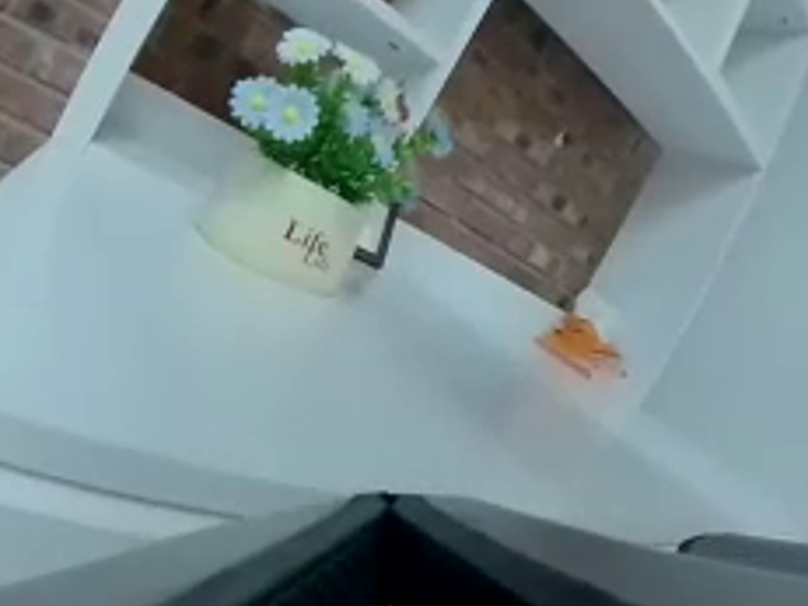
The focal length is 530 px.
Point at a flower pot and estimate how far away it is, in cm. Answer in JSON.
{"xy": [267, 218], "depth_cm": 37.4}
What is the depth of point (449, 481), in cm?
22.6
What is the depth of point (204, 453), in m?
0.151
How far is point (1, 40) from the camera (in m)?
0.587
